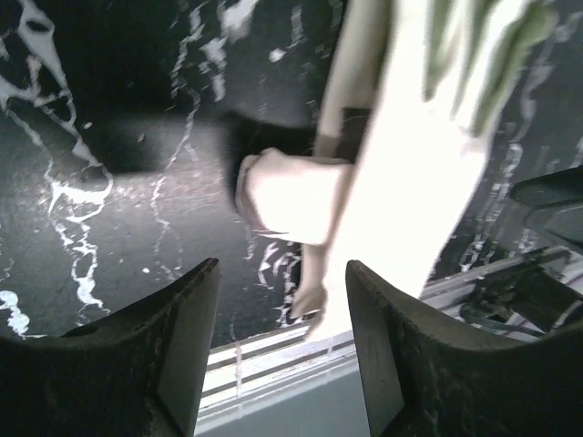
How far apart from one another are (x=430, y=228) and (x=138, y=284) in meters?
0.20

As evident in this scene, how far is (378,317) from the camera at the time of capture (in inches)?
3.80

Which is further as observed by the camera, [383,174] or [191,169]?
[383,174]

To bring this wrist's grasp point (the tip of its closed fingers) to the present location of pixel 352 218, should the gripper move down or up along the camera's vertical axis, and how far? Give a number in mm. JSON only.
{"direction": "up", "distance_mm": 21}

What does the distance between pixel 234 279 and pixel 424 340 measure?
178 mm

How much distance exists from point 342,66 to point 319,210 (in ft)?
0.26

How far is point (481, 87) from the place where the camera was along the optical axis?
0.21 m

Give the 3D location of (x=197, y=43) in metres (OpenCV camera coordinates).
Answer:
(-0.038, -0.078, 0.155)

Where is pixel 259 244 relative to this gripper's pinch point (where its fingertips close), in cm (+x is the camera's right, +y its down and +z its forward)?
(-1.5, -0.4, 7.8)

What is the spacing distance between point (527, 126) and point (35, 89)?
0.35 meters

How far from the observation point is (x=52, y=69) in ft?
0.45

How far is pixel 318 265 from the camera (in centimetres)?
24.4

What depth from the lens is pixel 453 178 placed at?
0.804ft

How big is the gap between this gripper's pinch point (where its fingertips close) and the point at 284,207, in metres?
0.05

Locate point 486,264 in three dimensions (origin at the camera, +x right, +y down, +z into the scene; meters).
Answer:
(0.228, 0.048, 0.399)

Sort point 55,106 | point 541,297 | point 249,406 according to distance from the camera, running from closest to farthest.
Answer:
1. point 55,106
2. point 249,406
3. point 541,297

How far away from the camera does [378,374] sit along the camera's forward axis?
9.8cm

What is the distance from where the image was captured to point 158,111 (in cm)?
16.1

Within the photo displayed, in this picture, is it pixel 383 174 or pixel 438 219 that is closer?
pixel 383 174

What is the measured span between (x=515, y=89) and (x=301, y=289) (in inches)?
8.79

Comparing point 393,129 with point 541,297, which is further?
point 541,297

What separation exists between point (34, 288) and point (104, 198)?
0.191ft

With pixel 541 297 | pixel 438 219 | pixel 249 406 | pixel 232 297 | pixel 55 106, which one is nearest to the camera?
pixel 55 106

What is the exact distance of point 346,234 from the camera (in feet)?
0.70

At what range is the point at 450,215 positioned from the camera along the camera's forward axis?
10.42 inches

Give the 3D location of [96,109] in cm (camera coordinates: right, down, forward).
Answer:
(-7.9, -4.7, 14.9)

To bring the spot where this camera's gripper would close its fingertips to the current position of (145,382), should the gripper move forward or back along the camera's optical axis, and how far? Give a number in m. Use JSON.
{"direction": "back", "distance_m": 0.078}
